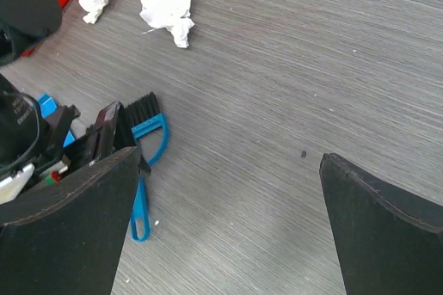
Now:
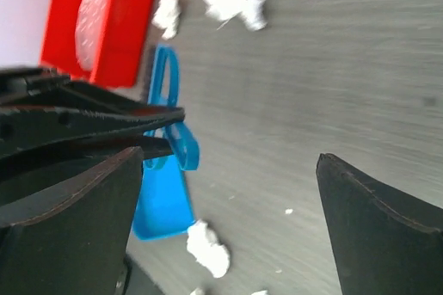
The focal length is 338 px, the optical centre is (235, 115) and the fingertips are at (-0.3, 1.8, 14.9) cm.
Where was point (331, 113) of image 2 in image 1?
[222, 142]
